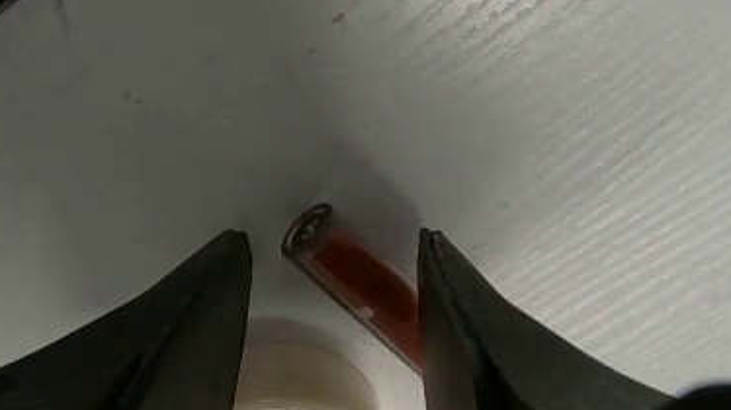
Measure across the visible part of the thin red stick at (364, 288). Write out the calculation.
True span ~ 1.1 cm
Endpoints: (347, 309), (386, 265)
Span in the image = sqrt((386 - 347)**2 + (309 - 265)**2) = 59 px
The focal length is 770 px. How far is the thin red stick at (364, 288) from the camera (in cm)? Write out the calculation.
Depth = focal length * true span / span in the image = 770 * 1.1 / 59 = 14.4 cm
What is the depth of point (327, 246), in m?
0.15
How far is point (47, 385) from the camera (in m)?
0.07
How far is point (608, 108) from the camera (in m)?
0.15
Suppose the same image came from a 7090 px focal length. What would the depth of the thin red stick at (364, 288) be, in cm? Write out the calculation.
Depth = focal length * true span / span in the image = 7090 * 1.1 / 59 = 132.2 cm
